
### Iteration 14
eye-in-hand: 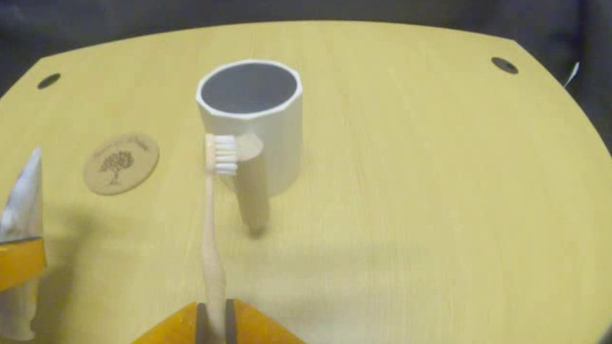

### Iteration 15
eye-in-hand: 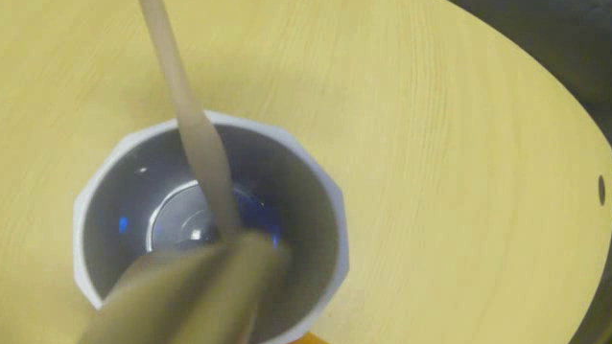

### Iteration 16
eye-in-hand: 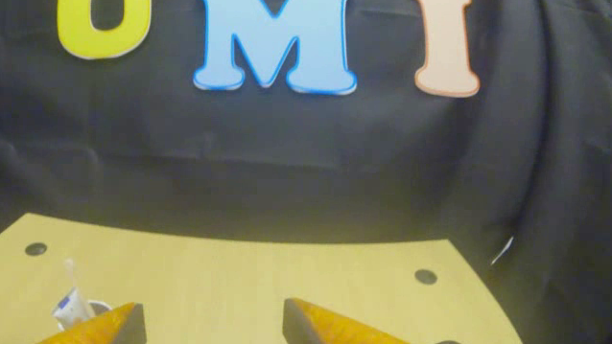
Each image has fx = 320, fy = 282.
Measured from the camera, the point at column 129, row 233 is 61.6 cm away.
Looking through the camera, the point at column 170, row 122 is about 68.2 cm away.
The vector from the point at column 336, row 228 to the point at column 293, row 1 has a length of 62.8 cm.
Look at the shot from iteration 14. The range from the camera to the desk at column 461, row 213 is 26.4 cm.
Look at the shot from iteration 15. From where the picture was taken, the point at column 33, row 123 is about 15.5 cm away.
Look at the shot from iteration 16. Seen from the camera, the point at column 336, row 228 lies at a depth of 77.9 cm.
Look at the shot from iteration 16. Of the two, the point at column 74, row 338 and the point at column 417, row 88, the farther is the point at column 417, row 88.
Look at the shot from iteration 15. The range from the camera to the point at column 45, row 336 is 12.2 cm.
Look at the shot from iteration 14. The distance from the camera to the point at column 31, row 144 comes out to 30.2 cm.
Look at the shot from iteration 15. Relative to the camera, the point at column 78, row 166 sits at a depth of 15.9 cm.
